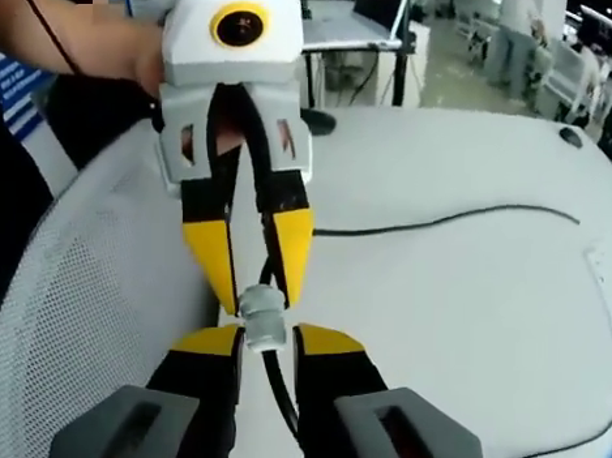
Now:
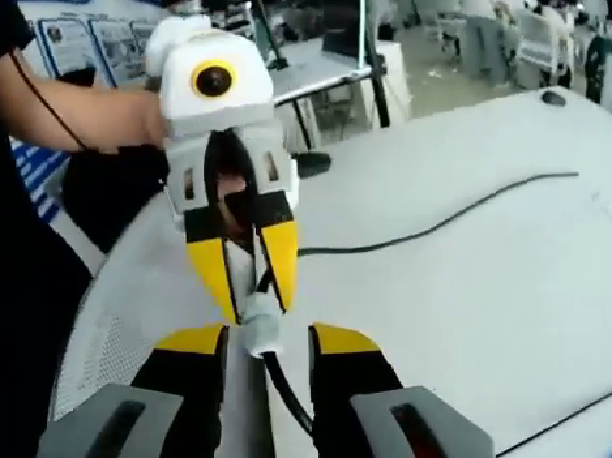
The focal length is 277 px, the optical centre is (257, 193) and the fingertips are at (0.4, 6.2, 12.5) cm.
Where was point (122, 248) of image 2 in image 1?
[94, 170]
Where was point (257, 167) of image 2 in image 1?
[270, 136]
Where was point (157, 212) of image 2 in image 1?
[137, 140]
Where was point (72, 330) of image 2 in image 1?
[23, 256]
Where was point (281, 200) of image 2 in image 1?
[296, 181]
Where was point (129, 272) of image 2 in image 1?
[96, 201]
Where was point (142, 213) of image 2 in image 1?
[122, 138]
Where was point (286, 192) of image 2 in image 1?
[302, 172]
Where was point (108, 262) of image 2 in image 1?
[77, 184]
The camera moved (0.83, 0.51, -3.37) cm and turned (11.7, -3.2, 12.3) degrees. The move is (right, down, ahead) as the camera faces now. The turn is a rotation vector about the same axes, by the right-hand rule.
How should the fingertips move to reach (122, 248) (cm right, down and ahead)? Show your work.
Match in image 1: (94, 170)
Lens distortion: too large to triangulate
Estimated depth: about 26.8 cm
Right of the camera: about -14.6 cm
Down from the camera: about 6.0 cm
Offset = (right, down, depth) - fingertips = (-14.6, 6.0, 26.8) - (0.4, 6.2, 12.5) = (-15.0, -0.2, 14.3) cm
Between the fingers? no
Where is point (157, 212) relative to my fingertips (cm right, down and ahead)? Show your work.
Match in image 1: (137, 140)
Lens distortion: too large to triangulate
Estimated depth: about 32.2 cm
Right of the camera: about -12.3 cm
Down from the camera: about 2.3 cm
Offset = (right, down, depth) - fingertips = (-12.3, 2.3, 32.2) - (0.4, 6.2, 12.5) = (-12.7, -3.9, 19.7) cm
Between the fingers? no
